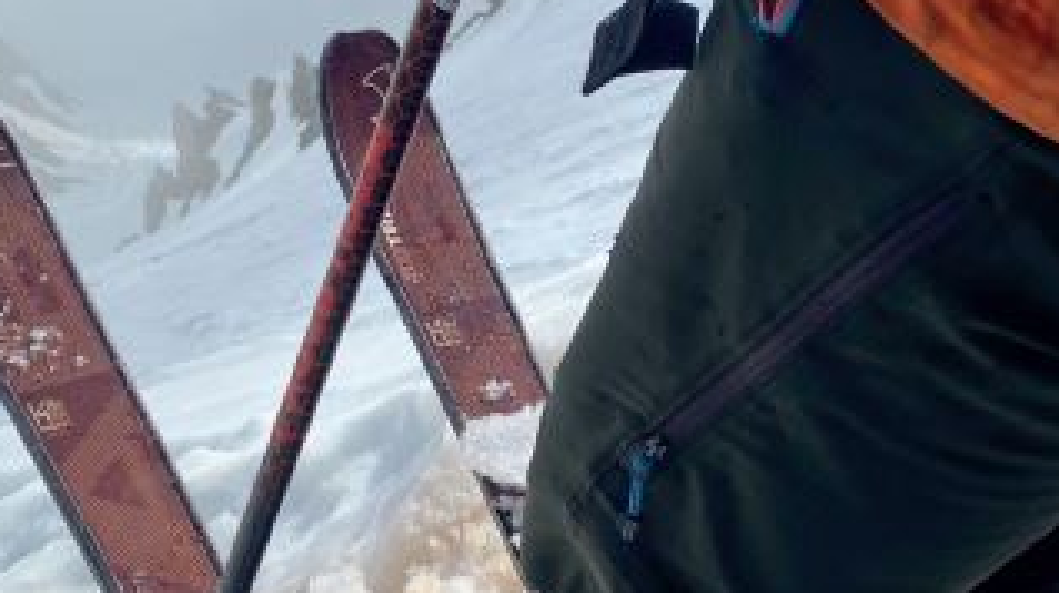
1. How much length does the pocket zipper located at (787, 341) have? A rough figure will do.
0.2 metres
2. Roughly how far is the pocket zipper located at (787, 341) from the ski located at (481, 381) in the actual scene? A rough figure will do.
0.9 metres
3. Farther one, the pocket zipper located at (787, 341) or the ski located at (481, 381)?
the ski
